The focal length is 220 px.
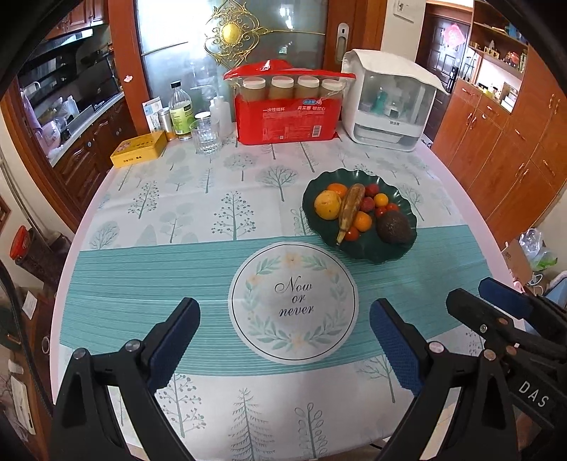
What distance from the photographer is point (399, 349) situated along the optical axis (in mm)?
75

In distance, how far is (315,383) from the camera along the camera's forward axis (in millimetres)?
255

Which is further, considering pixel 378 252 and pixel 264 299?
pixel 378 252

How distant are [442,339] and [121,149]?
96.8 cm

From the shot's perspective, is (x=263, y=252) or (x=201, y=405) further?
(x=263, y=252)

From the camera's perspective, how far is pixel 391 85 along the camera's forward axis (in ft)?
1.43

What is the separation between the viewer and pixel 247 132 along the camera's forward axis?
1.736ft

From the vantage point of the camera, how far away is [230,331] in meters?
0.30

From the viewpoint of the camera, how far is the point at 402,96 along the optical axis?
1.502 ft

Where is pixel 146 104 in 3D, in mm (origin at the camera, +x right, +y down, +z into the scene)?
(-461, -462, 527)

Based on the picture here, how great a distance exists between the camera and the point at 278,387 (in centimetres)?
25.1

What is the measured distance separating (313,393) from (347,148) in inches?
23.77

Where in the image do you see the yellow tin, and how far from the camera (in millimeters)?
(138, 149), 508 millimeters

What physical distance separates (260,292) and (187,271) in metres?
0.13

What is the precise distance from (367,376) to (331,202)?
0.964 feet

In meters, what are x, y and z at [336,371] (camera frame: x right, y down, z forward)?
(0.077, 0.187, 0.265)

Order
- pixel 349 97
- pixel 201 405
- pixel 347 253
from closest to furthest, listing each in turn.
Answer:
pixel 201 405, pixel 347 253, pixel 349 97

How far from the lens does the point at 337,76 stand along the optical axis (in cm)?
43.2
